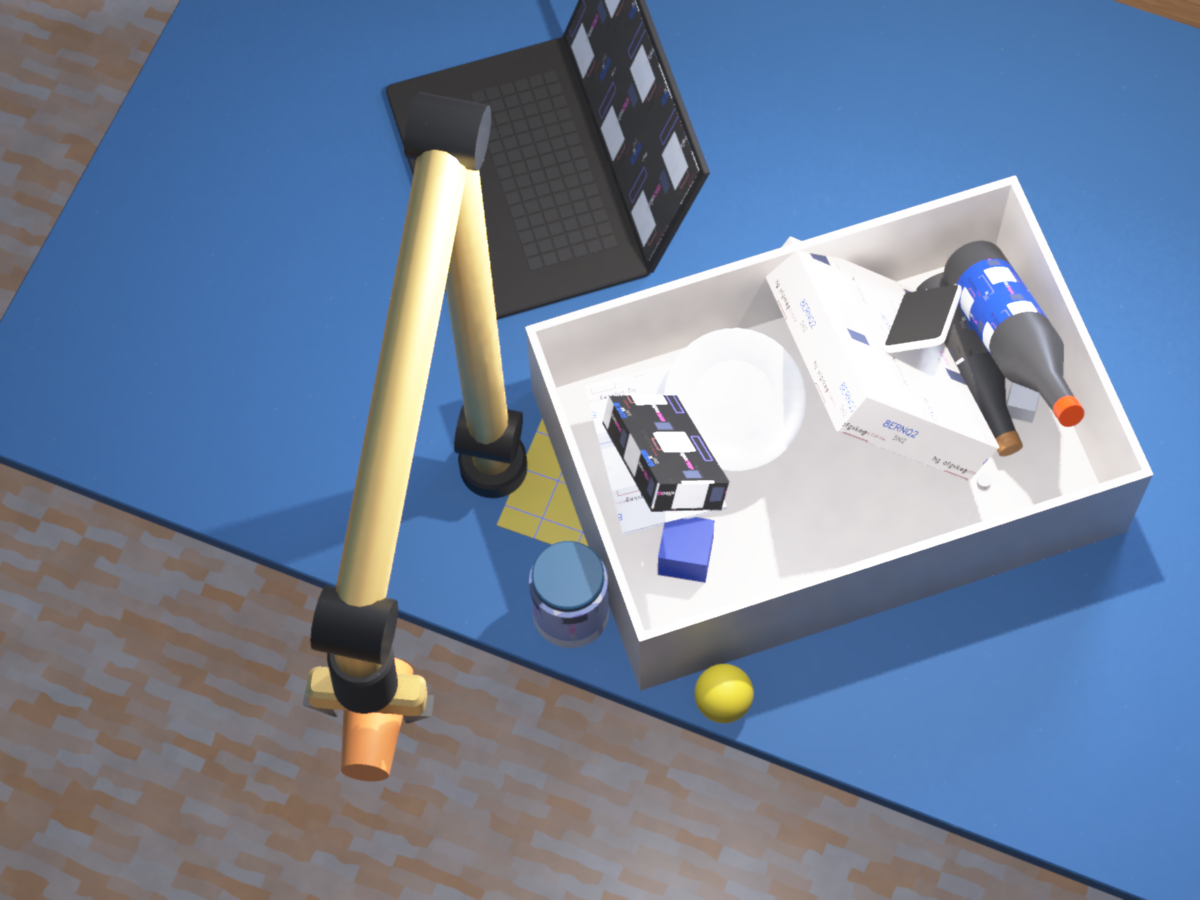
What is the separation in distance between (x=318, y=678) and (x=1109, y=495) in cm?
93.3

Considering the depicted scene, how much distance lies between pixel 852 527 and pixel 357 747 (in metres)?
0.74

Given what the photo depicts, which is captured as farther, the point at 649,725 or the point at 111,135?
the point at 649,725

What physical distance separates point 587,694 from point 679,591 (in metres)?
0.67

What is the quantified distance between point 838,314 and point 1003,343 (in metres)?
0.19

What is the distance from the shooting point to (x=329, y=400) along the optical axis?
3.13 meters

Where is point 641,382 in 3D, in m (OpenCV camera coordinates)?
(0.048, -0.078, 3.013)

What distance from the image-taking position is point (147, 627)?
3.71 m

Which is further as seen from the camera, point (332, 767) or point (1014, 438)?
point (332, 767)

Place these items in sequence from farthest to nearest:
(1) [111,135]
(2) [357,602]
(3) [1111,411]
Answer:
1. (1) [111,135]
2. (3) [1111,411]
3. (2) [357,602]

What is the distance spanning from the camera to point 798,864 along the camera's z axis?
3550mm

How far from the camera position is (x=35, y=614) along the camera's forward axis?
12.193 feet

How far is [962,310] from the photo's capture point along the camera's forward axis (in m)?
3.04

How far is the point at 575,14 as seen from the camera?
3265 millimetres

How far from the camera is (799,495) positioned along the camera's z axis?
306.2 centimetres

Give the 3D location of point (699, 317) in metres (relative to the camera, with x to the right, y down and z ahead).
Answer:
(0.117, -0.156, 3.079)

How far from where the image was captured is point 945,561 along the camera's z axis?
9.571 ft
